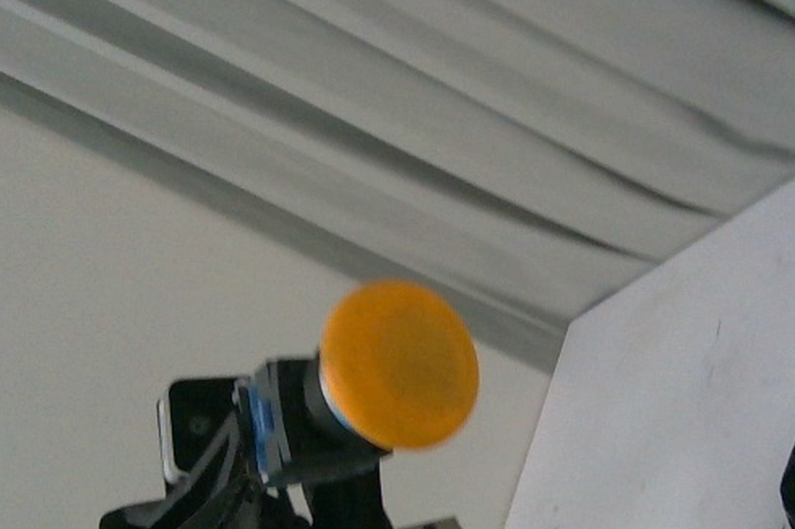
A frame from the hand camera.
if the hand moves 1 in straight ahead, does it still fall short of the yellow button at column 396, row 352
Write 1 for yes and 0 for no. 1
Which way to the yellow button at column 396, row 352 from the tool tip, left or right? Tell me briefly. Left, judging by the image.
